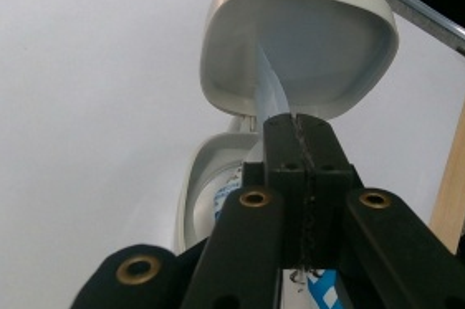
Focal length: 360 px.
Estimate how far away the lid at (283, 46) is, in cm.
13.8
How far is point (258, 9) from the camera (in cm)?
12.5
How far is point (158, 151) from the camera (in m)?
0.27
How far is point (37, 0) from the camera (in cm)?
29.1
